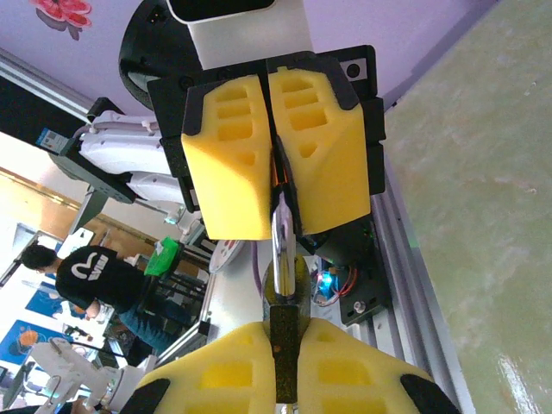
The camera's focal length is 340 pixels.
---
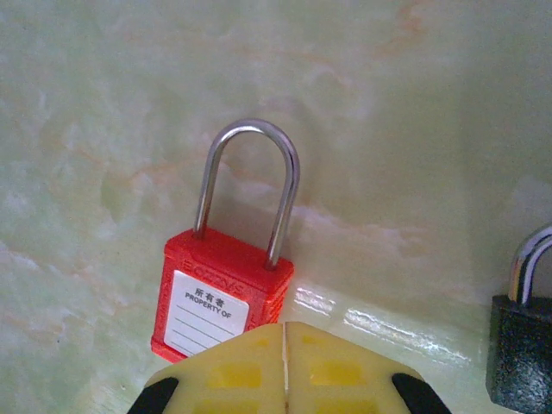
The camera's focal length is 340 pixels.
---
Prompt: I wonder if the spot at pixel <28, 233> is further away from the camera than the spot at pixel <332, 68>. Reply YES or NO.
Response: YES

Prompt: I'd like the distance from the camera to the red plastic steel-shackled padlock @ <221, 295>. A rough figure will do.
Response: about 10 cm

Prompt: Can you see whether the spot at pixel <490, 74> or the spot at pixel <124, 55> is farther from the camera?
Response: the spot at pixel <124, 55>

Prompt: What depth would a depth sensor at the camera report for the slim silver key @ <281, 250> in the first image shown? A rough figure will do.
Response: about 8 cm

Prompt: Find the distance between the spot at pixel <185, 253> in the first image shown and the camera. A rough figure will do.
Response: about 305 cm

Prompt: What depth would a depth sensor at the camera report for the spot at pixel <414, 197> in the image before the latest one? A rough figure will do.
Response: about 41 cm

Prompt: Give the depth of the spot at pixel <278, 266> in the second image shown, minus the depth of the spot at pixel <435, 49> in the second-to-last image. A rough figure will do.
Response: -46 cm

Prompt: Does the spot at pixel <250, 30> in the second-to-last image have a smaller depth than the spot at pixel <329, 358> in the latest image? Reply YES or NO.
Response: NO

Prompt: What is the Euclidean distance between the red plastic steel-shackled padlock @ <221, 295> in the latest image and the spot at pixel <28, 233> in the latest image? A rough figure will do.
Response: about 12 cm

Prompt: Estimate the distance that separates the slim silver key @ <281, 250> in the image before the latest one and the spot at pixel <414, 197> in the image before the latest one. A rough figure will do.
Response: about 37 cm

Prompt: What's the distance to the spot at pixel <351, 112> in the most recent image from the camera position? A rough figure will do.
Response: about 10 cm

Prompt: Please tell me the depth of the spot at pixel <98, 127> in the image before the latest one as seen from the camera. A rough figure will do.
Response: about 39 cm

